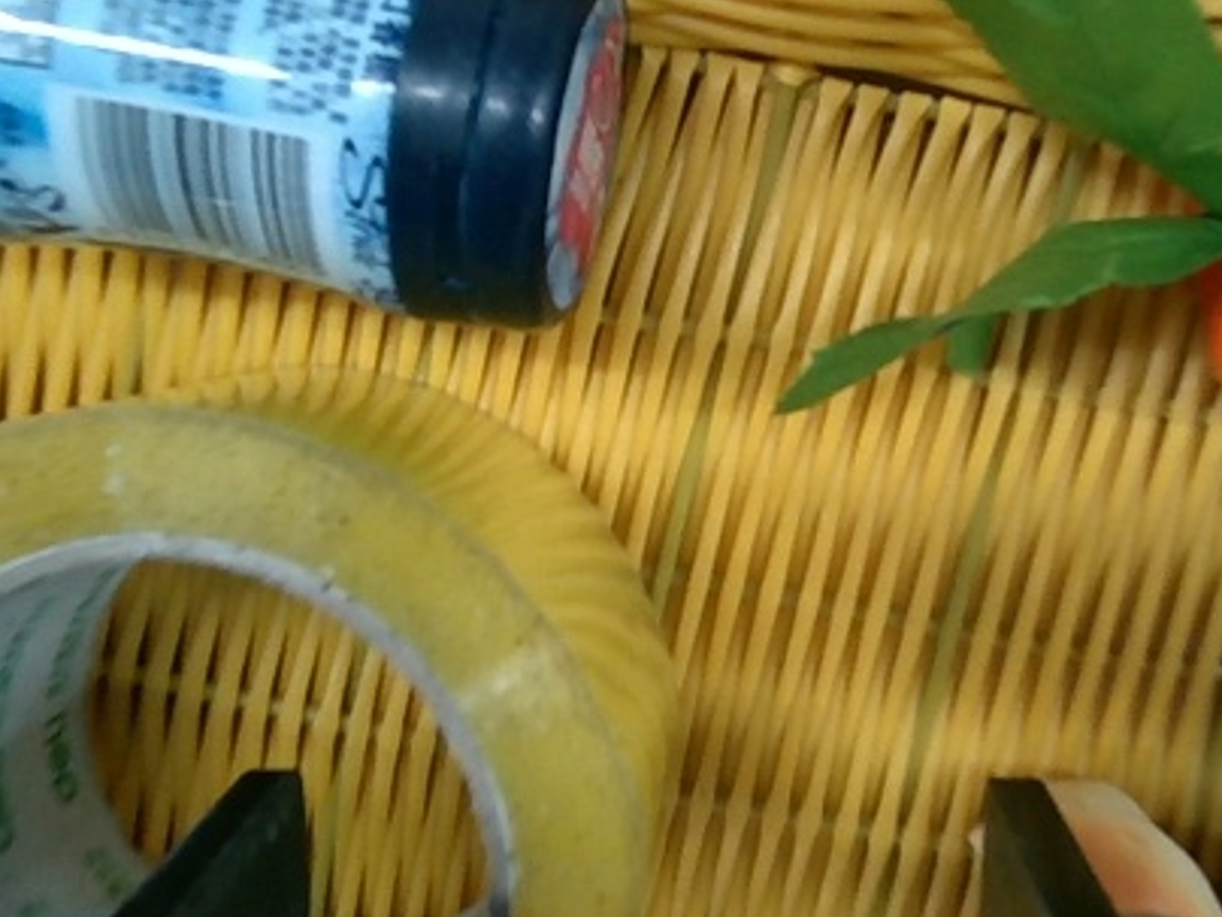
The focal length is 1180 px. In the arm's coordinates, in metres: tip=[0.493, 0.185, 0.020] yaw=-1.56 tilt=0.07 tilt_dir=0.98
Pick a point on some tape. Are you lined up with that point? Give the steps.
Tape: pixel (552, 664)
Where the gripper would land: (656, 806)
Error right in the image ≈ -0.009 m
Error up in the image ≈ 0.028 m
Image right, in the arm's axes = (cos(yaw), sin(yaw)) = (cos(-1.56), sin(-1.56)) = (0.011, -1.000)
Image up, in the arm's axes = (-sin(yaw), cos(yaw)) = (1.000, 0.011)
Move = error right × image right + error up × image up = -0.009 × (0.011, -1.000) + 0.028 × (1.000, 0.011) = (0.028, 0.009) m
Target = tip + move = (0.493, 0.185) + (0.028, 0.009) = (0.521, 0.194) m
Distance to move = √(0.028² + 0.009²) = 0.029 m
Lined up (within 0.02 m)? 0.029 ≥ 0.02, so no
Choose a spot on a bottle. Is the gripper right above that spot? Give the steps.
Bottle: pixel (213, 71)
Where the gripper would land: (656, 806)
Error right in the image ≈ -0.044 m
Error up in the image ≈ 0.095 m
Image right, in the arm's axes = (cos(yaw), sin(yaw)) = (cos(-1.56), sin(-1.56)) = (0.011, -1.000)
Image up, in the arm's axes = (-sin(yaw), cos(yaw)) = (1.000, 0.011)
Move = error right × image right + error up × image up = -0.044 × (0.011, -1.000) + 0.095 × (1.000, 0.011) = (0.095, 0.045) m
Target = tip + move = (0.493, 0.185) + (0.095, 0.045) = (0.588, 0.230) m
Distance to move = √(0.095² + 0.045²) = 0.105 m
Lined up (within 0.02 m)? 0.105 ≥ 0.02, so no
